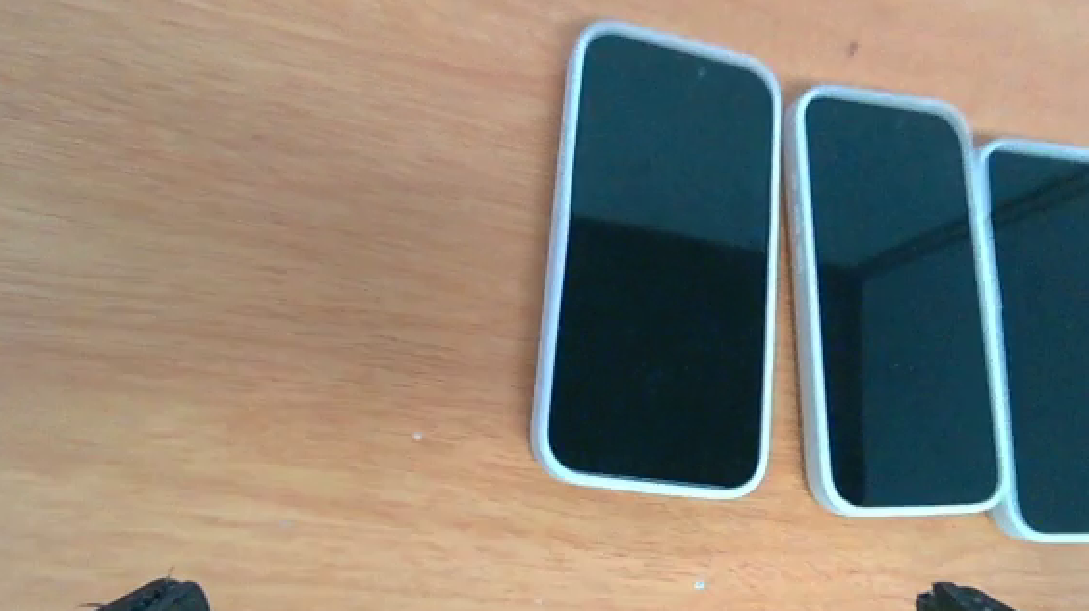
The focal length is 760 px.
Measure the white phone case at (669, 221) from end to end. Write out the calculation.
Physical size ≈ 15.3 cm
Edges: (645, 493), (686, 40)
Size in pixels = √((686 − 645)² + (493 − 40)²) = 455 px
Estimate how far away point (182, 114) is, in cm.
21.7
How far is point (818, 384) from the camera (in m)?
0.248
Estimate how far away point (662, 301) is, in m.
0.238
